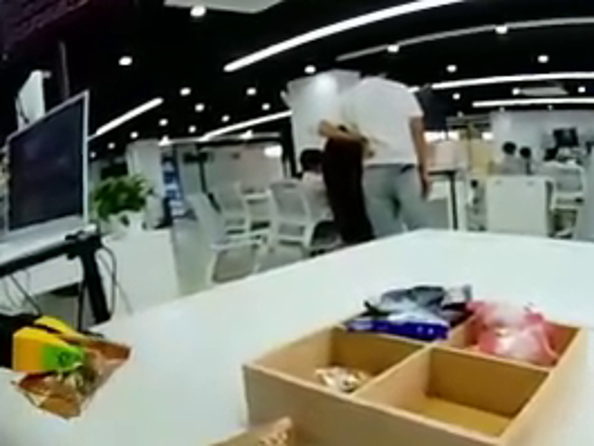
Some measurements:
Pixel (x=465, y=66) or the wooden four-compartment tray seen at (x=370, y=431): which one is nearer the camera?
wooden four-compartment tray seen at (x=370, y=431)
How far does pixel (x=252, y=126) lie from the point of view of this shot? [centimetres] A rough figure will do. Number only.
547
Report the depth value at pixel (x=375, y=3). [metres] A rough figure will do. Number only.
4.22
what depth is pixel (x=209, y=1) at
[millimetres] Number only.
3467
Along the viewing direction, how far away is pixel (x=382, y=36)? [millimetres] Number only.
5306
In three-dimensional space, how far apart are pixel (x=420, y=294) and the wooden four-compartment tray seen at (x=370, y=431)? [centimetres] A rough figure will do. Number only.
17
